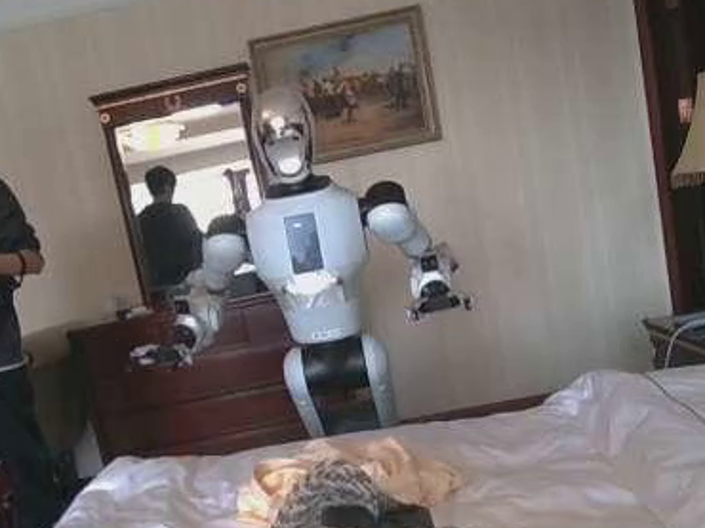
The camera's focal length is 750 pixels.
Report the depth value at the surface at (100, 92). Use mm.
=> 3613 mm
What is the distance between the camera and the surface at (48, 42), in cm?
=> 360.3 cm
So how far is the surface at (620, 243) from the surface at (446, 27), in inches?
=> 51.2 in
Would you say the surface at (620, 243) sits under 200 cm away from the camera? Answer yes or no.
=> no
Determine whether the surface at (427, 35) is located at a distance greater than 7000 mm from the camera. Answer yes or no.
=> no
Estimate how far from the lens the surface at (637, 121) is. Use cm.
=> 359.9 cm
